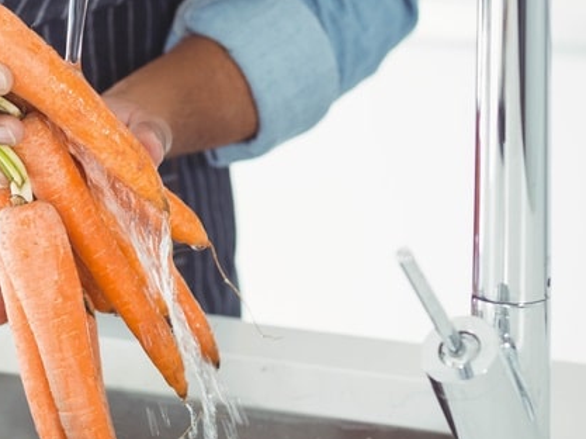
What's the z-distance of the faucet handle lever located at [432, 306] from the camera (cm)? 137.5
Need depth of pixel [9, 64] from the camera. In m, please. 1.457
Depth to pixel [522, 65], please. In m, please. 1.368
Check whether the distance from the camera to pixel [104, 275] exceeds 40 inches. yes
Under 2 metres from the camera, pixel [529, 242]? yes
